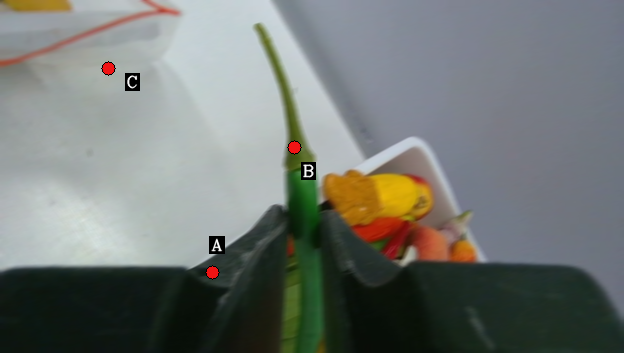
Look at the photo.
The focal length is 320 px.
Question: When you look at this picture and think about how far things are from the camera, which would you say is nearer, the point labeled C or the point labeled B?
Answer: point labeled B

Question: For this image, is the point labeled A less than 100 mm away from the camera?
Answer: yep

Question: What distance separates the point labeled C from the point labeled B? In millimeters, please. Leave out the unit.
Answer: 360

